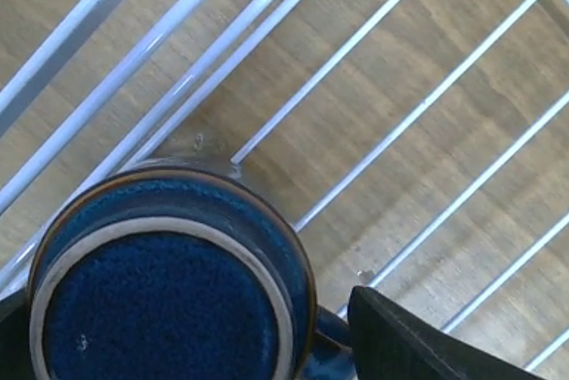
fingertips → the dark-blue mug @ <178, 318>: 4.0cm
